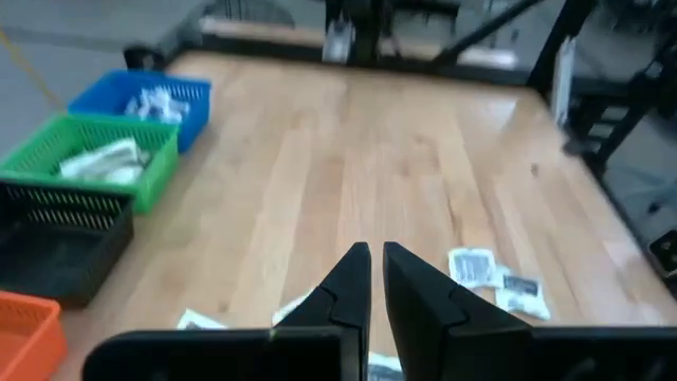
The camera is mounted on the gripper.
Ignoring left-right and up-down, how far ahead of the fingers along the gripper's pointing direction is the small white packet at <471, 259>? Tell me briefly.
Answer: 9.2 inches ahead.
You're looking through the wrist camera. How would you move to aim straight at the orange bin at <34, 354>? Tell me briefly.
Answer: 9.0 inches to the left and 5.2 inches down.
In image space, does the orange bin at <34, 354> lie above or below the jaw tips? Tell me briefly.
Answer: The orange bin at <34, 354> appears below the jaw tips in the picture.
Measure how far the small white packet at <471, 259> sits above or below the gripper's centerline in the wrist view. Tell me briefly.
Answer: A correction of 5.6 inches down.
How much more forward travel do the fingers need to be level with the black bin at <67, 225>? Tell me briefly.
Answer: 9.0 inches in the pointing direction.
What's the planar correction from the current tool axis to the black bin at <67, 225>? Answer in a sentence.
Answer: Shift 11.9 inches to the left and 3.9 inches down.
